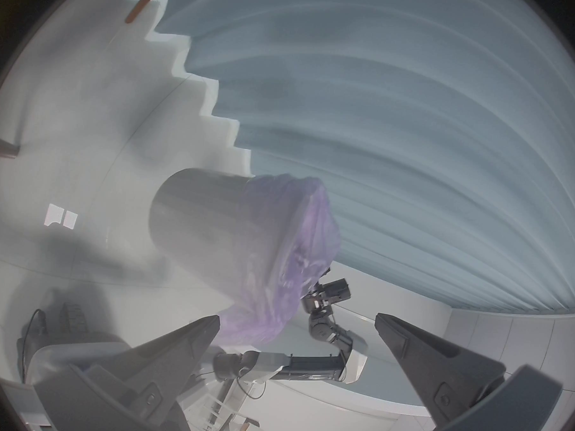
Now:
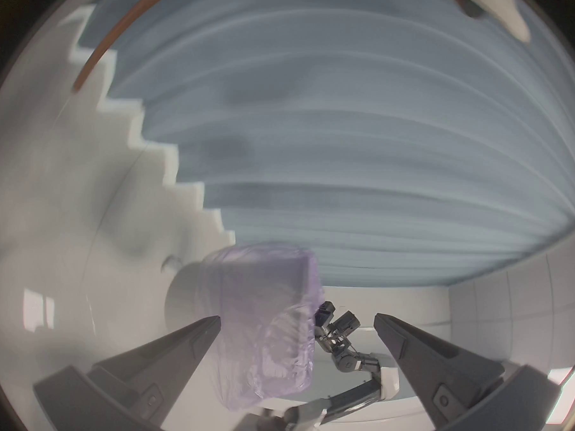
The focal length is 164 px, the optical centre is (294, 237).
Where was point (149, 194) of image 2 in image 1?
[184, 119]
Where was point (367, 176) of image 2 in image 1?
[403, 145]
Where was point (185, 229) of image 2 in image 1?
[212, 161]
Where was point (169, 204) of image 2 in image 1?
[202, 133]
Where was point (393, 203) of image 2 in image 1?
[426, 190]
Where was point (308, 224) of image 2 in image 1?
[334, 187]
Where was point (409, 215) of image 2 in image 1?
[439, 208]
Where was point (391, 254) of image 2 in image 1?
[409, 248]
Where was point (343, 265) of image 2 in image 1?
[359, 245]
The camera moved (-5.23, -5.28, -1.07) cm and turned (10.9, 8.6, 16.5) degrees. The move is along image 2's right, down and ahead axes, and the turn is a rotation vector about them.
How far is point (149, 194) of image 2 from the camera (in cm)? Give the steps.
Same point in image 1: (184, 119)
Lens distortion: too large to triangulate
Estimated depth ≈ 43.0 cm
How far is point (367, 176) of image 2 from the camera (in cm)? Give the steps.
Same point in image 1: (403, 145)
Lens distortion: too large to triangulate
Estimated depth ≈ 42.5 cm
